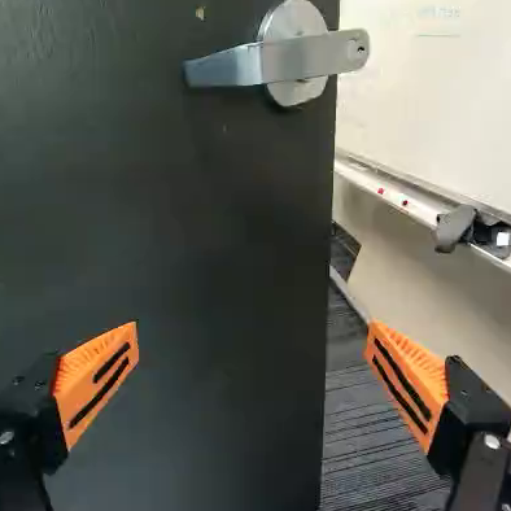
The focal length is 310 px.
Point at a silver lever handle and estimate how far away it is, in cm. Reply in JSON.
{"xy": [293, 56], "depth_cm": 20.4}
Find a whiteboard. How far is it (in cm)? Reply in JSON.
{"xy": [498, 92], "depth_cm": 55.8}
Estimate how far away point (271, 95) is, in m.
0.271
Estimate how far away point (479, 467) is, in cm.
9.4
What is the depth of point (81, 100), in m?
0.195
